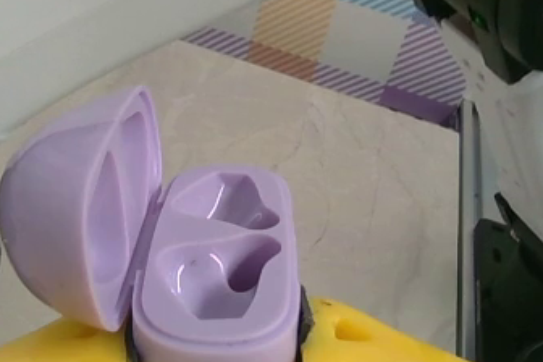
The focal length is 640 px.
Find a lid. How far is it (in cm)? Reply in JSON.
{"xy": [81, 186], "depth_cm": 6.7}
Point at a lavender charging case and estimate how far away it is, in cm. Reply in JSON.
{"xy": [196, 256], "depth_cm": 8.2}
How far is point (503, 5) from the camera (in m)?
0.208
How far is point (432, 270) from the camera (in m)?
0.520
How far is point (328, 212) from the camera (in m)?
0.555
